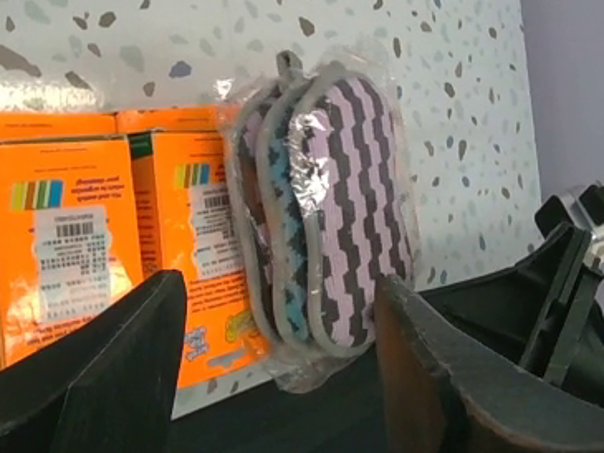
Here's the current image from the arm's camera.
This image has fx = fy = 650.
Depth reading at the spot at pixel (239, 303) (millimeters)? 358 mm
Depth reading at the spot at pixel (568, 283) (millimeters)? 338 mm
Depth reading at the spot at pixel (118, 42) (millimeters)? 409 mm
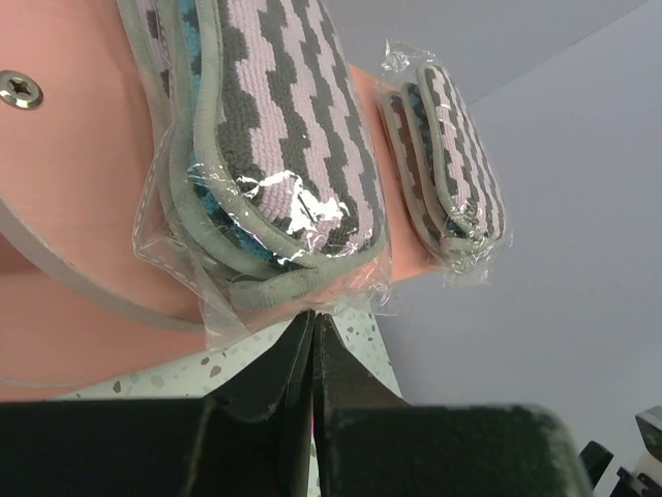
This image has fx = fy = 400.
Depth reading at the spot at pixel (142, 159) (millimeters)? 148 mm
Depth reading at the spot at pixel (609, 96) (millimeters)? 636 mm
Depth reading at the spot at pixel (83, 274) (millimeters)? 121 mm
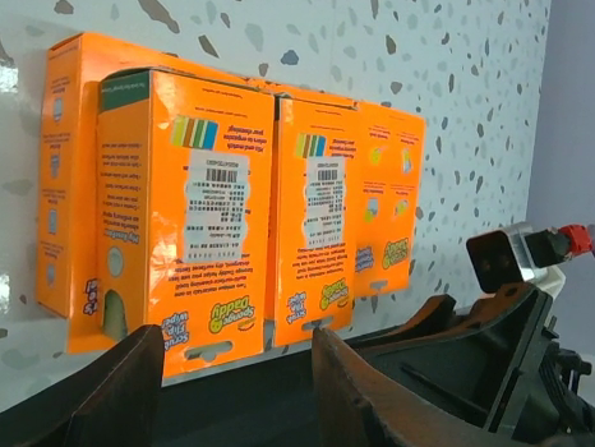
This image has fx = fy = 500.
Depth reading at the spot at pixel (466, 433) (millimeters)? 73 mm
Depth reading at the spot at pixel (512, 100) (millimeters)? 712 mm
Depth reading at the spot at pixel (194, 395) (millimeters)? 334 mm
